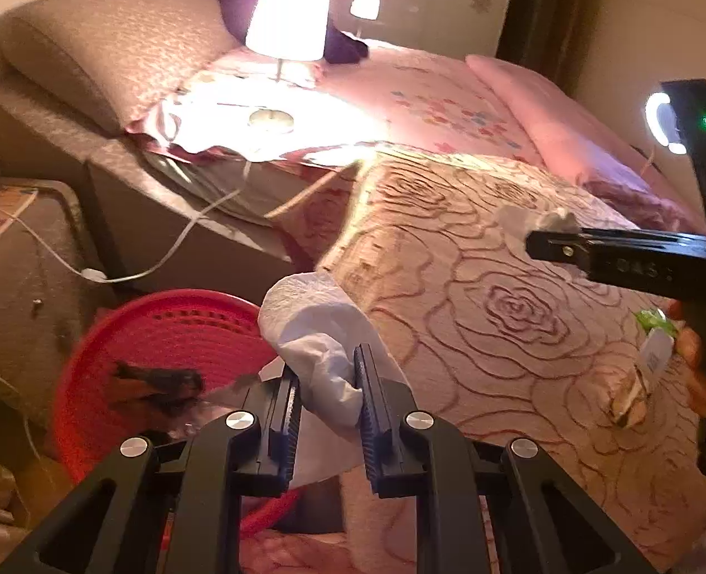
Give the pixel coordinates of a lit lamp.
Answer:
[285,18]

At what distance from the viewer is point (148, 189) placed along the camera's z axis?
2.004ft

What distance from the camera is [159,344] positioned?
26.7cm

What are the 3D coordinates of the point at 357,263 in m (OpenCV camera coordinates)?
(0.004, -0.019, 0.277)

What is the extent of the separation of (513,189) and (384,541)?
38.4cm

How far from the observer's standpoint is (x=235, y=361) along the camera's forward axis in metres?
0.295

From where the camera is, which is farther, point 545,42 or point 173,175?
point 545,42

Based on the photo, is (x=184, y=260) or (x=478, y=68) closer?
(x=184, y=260)

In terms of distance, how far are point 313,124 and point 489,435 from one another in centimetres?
76.0

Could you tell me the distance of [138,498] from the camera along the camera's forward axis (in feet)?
0.156

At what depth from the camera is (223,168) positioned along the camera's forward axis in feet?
2.113

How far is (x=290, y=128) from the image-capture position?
0.722 m

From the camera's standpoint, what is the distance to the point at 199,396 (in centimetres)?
28.6

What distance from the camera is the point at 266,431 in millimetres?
77

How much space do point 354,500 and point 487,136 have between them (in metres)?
0.992

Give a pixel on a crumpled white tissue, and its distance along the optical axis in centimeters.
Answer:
(319, 331), 11.5 centimeters

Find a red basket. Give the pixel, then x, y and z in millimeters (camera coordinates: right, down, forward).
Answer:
(146, 341), at (-178, 50, 259)

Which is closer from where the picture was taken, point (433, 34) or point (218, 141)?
point (218, 141)

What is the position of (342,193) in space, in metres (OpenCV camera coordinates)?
(-0.011, -0.110, 0.394)

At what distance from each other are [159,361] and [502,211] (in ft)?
0.985

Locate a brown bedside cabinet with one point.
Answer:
[1,292]
